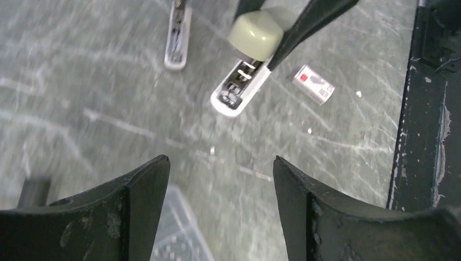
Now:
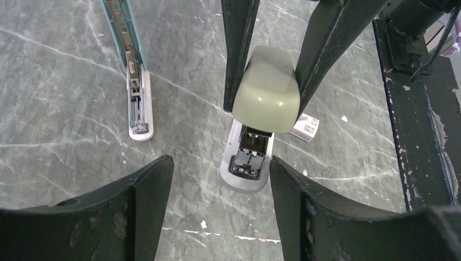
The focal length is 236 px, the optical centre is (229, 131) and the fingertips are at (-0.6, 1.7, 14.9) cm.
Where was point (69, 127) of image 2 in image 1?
[113, 44]
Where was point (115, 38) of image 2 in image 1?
out of view
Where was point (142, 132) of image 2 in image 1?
[176, 61]
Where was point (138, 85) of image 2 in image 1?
[180, 17]
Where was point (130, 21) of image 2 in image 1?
out of view
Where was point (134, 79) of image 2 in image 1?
[178, 11]
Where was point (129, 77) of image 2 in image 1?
[174, 9]
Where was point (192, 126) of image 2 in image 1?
[220, 67]
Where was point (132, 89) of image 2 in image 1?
[175, 21]
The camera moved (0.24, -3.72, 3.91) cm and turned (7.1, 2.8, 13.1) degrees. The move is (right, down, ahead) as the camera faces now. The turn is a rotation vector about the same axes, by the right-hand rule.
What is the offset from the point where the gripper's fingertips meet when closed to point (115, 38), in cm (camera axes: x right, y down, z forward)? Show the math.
Same point in image 1: out of view, so can't triangulate
Depth by eye ≈ 27.7 cm
Right of the camera ≈ -13.6 cm
Down from the camera ≈ -11.1 cm
From the fingertips = (right, down, depth) - fingertips = (-13.6, -11.1, 27.7) - (-0.6, 1.7, 14.9) = (-13.0, -12.8, 12.8) cm
Between the fingers? no
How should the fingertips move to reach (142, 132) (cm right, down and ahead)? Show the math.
Same point in image 1: (176, 61)
Lens distortion: small
Corrected for the turn = (176, 61) rotated by (-7.1, -2.8, -13.1) degrees = (154, 106)
Shift in y = 106 - 132 = -26 px
Pixels from centre = 106 - 131 = -25 px
Depth = (focal length · move down - pixels from centre · move ahead) / shift = (236 · (-3.72) - (-25) · 3.91) / (-26) = (-877.92 - (-97.75)) / (-26) = -780.17 / (-26) = 30.0 cm
Right of the camera = (x - centre x) · depth / focal length = (142 - 229) · 30.0 / 236 = -11.1 cm
Down from the camera = (y - centre y) · depth / focal length = (132 - 131) · 30.0 / 236 = 0.1 cm
From the fingertips = (right, down, depth) - fingertips = (-11.1, 0.1, 30.0) - (-0.6, 1.7, 14.9) = (-10.5, -1.6, 15.1) cm
Between the fingers? no
